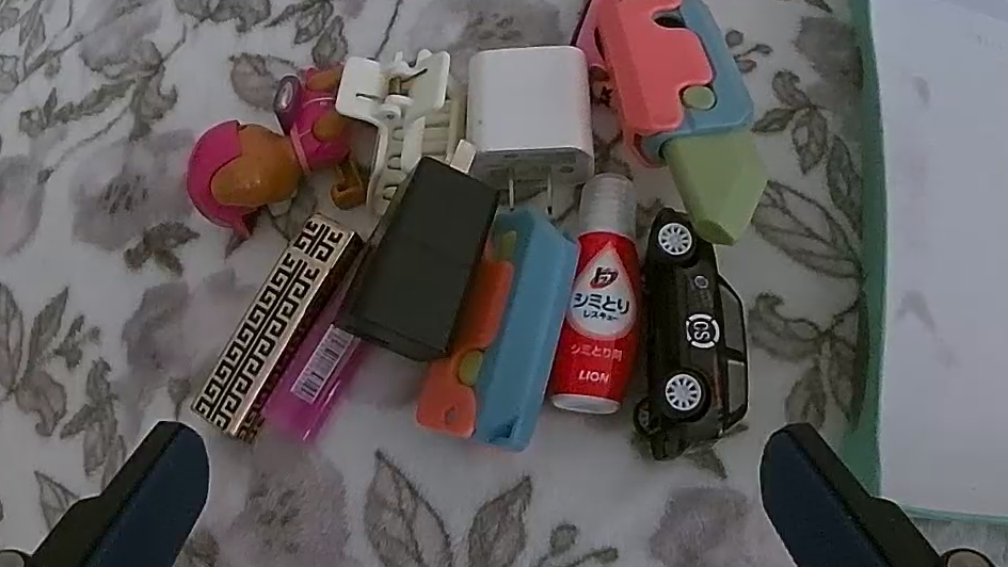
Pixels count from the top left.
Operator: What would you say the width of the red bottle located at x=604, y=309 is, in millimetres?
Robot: 21 mm
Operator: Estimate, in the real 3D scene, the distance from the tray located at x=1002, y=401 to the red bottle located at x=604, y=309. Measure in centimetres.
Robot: 14.7 cm
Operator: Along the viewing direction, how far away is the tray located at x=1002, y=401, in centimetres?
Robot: 16.6 cm
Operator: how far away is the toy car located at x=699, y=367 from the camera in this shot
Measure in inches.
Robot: 6.4 in
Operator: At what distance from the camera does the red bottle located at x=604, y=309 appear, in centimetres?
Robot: 18.5 cm
